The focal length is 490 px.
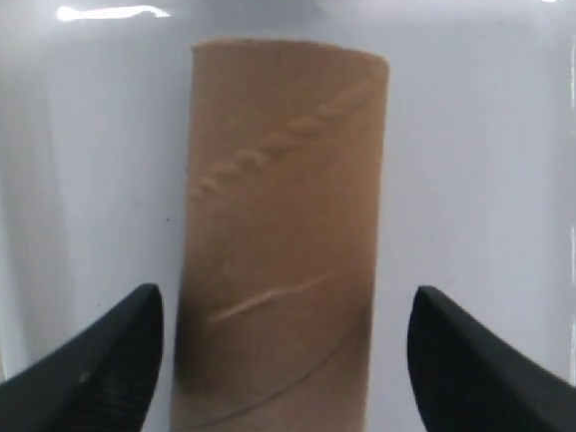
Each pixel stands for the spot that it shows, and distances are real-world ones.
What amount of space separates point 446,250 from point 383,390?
5.4 centimetres

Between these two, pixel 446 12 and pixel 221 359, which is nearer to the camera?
pixel 221 359

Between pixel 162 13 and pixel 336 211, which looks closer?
pixel 336 211

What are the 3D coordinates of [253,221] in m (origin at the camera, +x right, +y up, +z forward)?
(-0.007, -0.001, 0.097)

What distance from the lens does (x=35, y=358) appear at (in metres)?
0.153

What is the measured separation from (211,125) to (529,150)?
0.402 feet

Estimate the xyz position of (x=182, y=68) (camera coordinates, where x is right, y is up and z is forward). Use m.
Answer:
(-0.032, 0.044, 0.146)

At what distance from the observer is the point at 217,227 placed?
0.326 feet

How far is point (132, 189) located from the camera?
0.490 feet

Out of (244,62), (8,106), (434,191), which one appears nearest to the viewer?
(244,62)

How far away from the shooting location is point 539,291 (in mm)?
179

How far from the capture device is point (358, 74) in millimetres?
99

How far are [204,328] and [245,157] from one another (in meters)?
0.036

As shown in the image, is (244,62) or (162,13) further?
(162,13)

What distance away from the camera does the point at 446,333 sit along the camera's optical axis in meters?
0.097

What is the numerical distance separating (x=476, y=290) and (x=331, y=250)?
0.317 feet

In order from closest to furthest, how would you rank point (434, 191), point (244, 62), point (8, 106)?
point (244, 62)
point (8, 106)
point (434, 191)

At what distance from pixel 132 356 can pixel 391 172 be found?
102mm

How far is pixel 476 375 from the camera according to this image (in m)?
0.085

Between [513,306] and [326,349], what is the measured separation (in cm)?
10.6

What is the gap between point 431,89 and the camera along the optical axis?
0.160 meters

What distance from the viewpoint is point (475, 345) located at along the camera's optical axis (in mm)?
90

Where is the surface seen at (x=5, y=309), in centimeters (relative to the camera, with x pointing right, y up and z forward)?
(-8.3, -2.7, 14.9)
